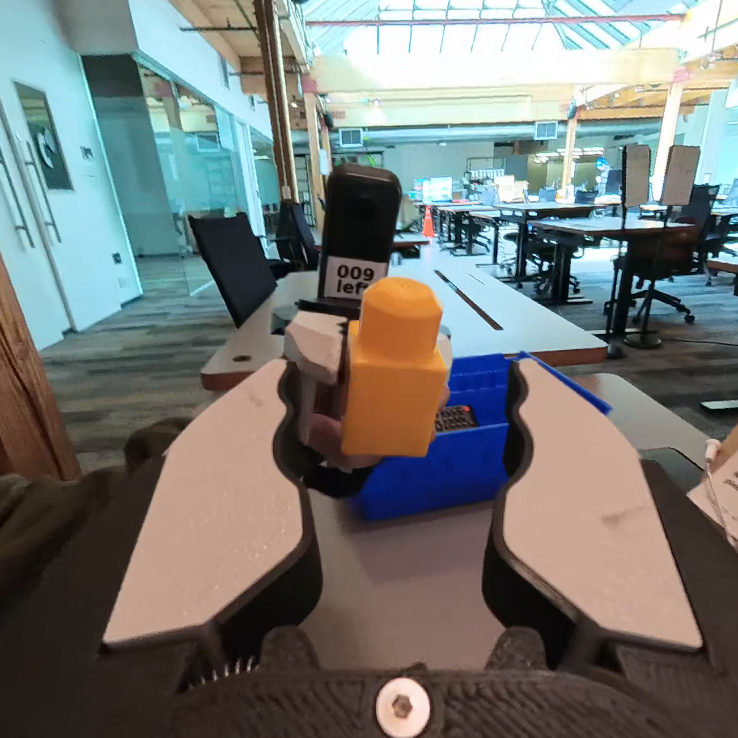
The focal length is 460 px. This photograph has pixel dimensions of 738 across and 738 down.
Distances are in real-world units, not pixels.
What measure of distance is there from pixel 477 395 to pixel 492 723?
2.104ft

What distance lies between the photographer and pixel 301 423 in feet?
0.738

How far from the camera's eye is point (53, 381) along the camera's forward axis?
3.232m

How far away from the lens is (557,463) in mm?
85

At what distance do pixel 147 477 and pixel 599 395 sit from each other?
0.784 m

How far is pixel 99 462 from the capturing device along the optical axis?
86.19 inches

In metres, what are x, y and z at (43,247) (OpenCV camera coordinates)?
(-2.692, -0.987, 4.090)

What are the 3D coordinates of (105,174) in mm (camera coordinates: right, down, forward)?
(-2758, -2025, 5171)

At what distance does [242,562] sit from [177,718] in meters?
0.023

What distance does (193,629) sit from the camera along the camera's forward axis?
0.062 metres

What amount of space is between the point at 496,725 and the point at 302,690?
0.84 inches

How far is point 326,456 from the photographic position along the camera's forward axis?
0.905 feet

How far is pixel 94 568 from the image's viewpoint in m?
0.071

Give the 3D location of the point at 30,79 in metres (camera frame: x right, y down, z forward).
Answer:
(-2.792, -2.386, 4.162)

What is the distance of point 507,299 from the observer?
1.247 m

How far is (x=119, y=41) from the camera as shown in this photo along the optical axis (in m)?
4.770

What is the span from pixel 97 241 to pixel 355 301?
5467 millimetres
